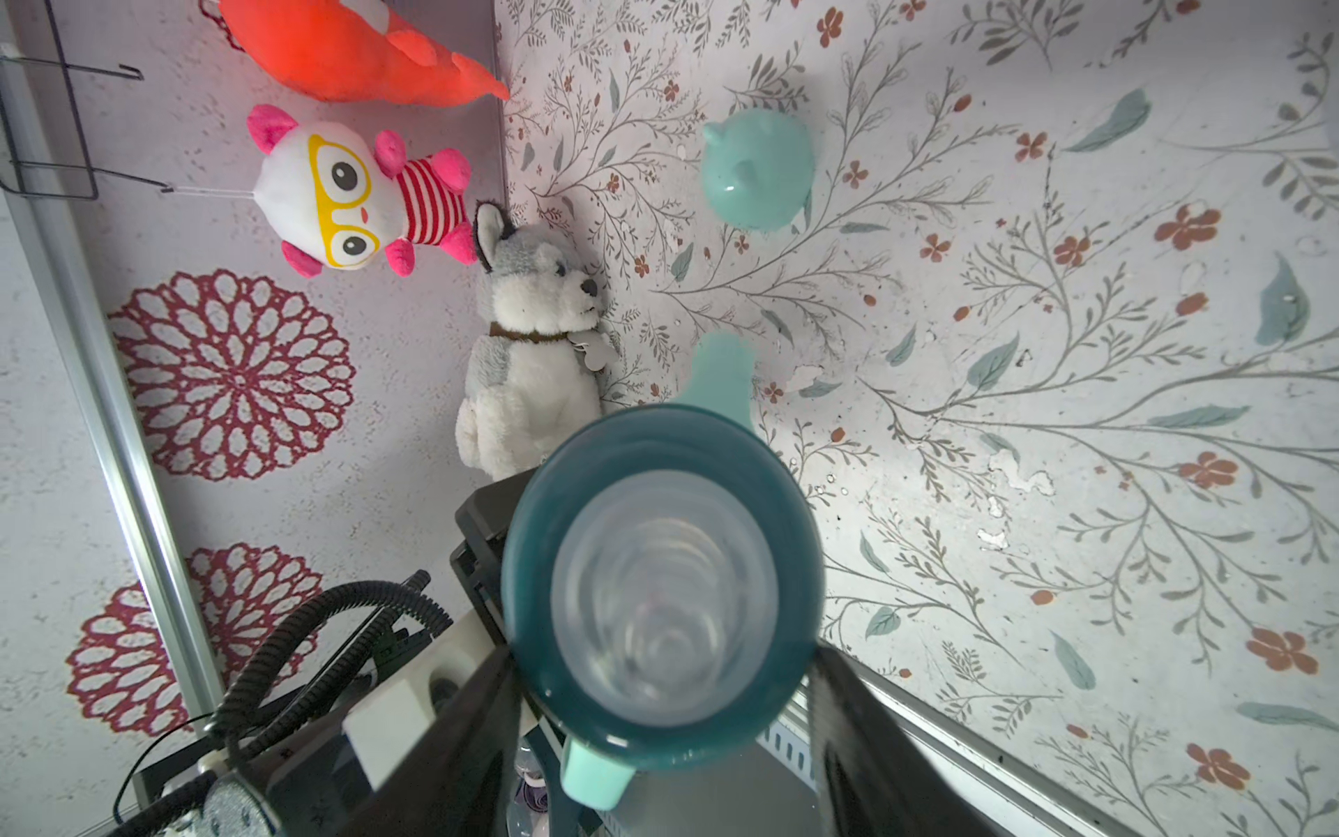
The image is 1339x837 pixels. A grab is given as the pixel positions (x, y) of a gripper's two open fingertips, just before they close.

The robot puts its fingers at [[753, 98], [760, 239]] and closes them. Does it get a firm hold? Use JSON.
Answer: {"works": true}

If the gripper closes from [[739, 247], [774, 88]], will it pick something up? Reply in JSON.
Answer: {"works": true}

